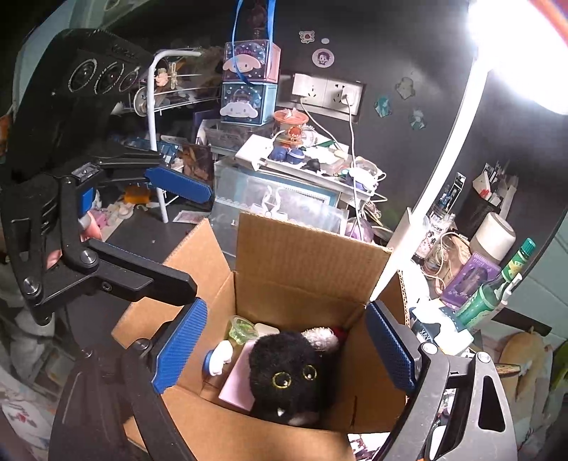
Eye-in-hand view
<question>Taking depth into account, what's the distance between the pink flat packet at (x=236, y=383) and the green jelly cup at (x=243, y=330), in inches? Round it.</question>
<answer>About 3 inches, straight-line.</answer>
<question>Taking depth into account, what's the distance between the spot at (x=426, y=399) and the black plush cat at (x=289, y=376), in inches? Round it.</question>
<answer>About 7 inches, straight-line.</answer>
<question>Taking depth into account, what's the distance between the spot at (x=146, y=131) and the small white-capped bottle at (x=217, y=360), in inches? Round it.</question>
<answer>About 21 inches, straight-line.</answer>
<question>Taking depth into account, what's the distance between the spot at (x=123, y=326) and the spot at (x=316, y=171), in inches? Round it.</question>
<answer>About 14 inches, straight-line.</answer>
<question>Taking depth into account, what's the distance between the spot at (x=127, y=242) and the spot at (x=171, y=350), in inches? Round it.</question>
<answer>About 17 inches, straight-line.</answer>
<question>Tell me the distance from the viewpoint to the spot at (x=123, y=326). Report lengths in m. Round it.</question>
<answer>Maybe 0.10 metres.</answer>
